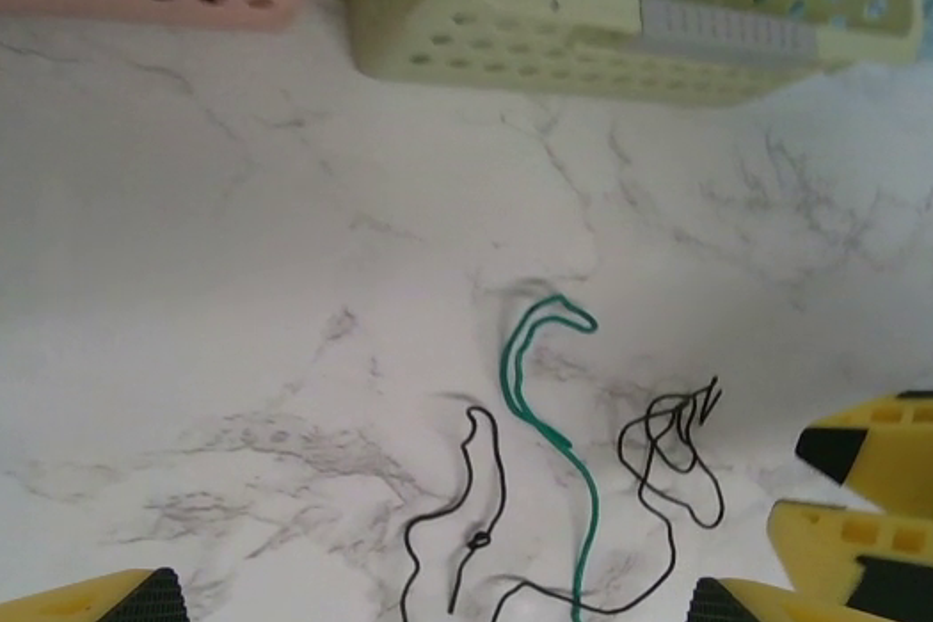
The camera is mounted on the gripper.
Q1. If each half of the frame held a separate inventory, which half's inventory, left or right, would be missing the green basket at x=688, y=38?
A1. left

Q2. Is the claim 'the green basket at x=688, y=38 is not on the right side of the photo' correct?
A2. no

